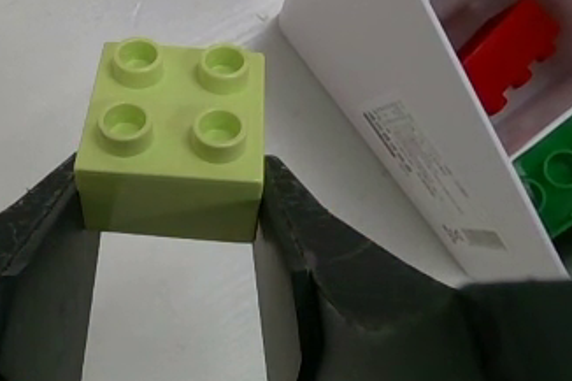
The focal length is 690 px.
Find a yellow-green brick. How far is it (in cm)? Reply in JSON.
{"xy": [169, 164], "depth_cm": 11.5}
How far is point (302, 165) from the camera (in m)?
0.28
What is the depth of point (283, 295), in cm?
9.5
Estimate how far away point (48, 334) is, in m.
0.10
